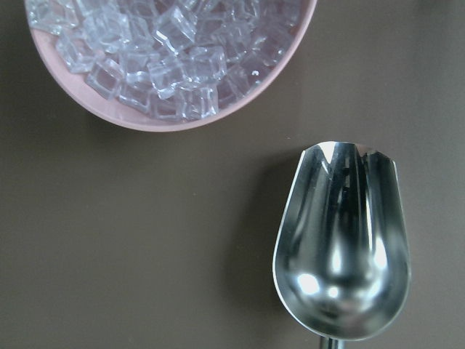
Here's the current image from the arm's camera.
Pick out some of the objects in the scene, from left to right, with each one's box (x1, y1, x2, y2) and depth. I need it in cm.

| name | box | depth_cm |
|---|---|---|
| pink bowl | [31, 0, 317, 132] | 25.6 |
| clear ice cube | [55, 30, 104, 73] | 26.2 |
| clear ice cube | [86, 58, 124, 100] | 27.1 |
| clear ice cube | [118, 83, 150, 113] | 27.1 |
| clear ice cube | [153, 6, 195, 54] | 27.6 |
| clear ice cube | [187, 46, 227, 83] | 27.3 |
| clear ice cube | [212, 20, 251, 63] | 27.1 |

